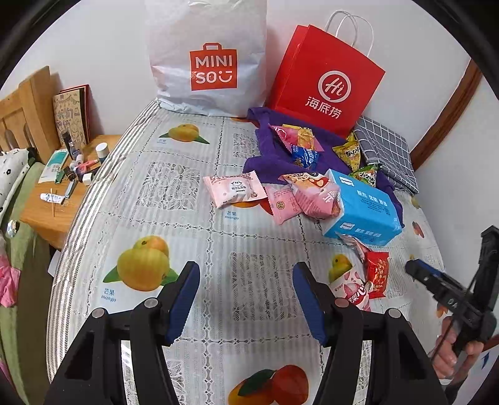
For the pale pink snack packet at (241, 187), the width is 1.4 inches.
Taking depth into account, the white Miniso bag at (196, 72) and the pale pink snack packet at (241, 187) are 10.1 inches apart.
Given the white Miniso bag at (196, 72) and the red paper bag at (324, 85), the farther one from the lens is the red paper bag.
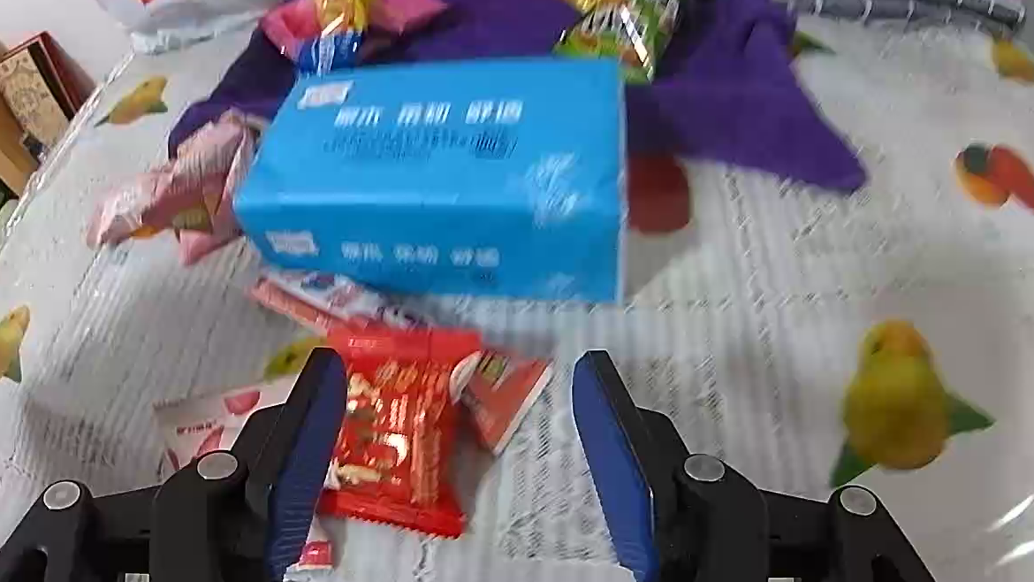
For the blue box, the width is 3.8 inches.
Taking depth into account, the red snack packet at (391, 461) and the blue box at (474, 177) are 3.9 inches apart.
Given the red snack packet at (391, 461) and the blue box, the farther one from the lens is the blue box.
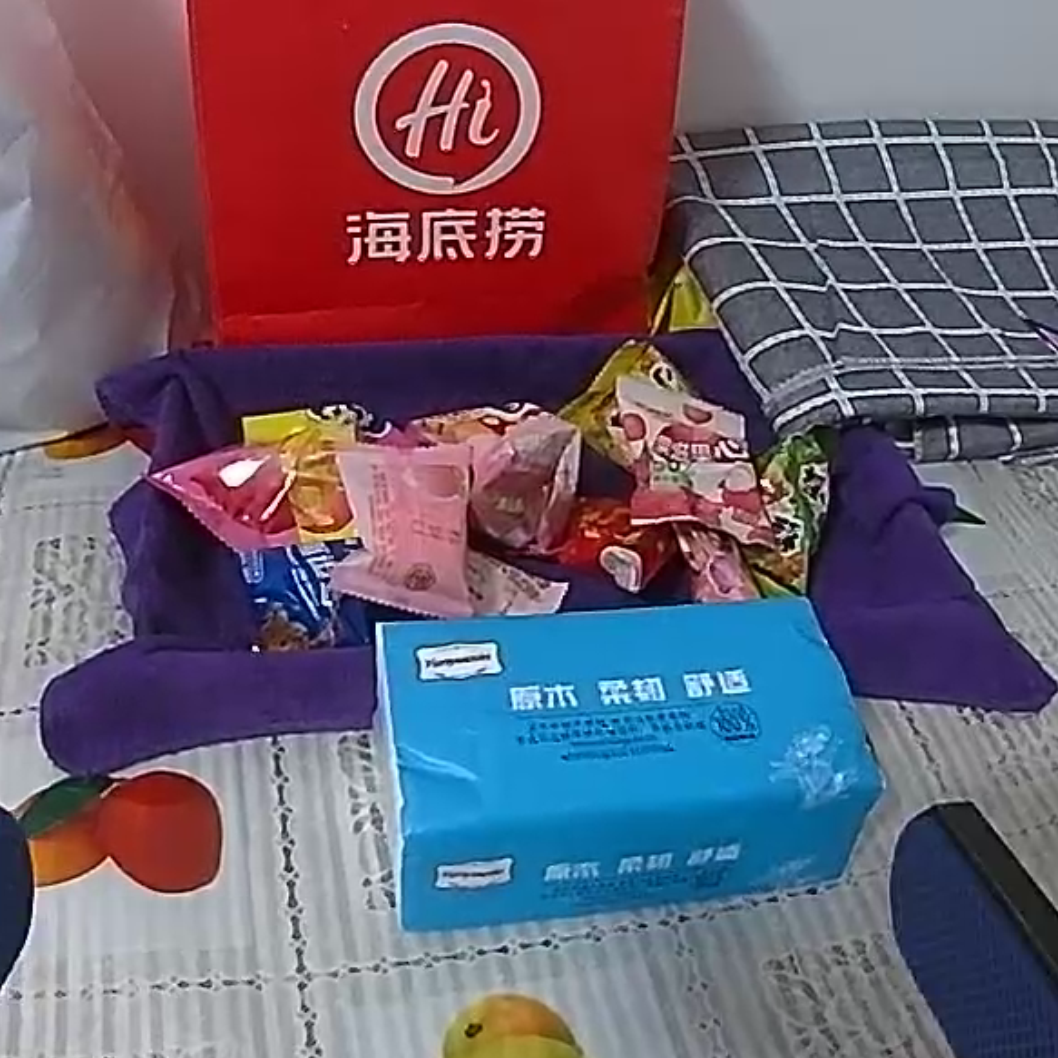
Taking depth into account, the purple cloth at (910, 630) and the grey checked cloth at (969, 285) are 11.1 inches apart.
Given the red paper bag at (436, 40) and the blue tissue pack, the farther one from the lens is the red paper bag.
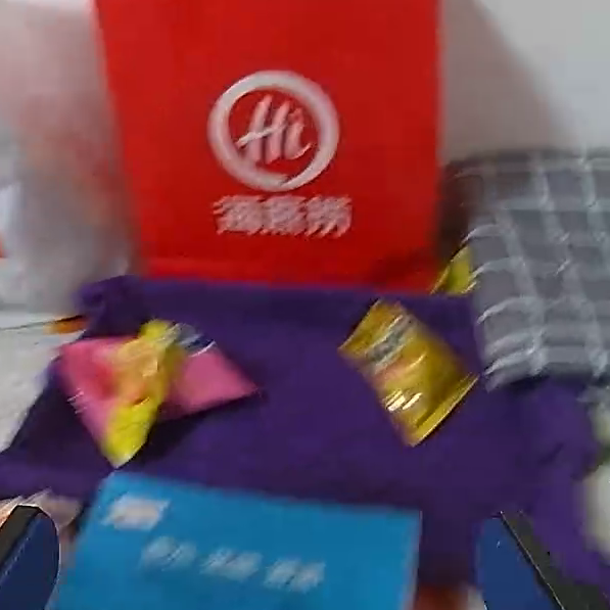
Taking depth into account, the yellow foil snack packet at (411, 369) and the blue box at (246, 600) are 7.5 inches apart.
Given the yellow foil snack packet at (411, 369) and the blue box, the farther one from the lens is the yellow foil snack packet.
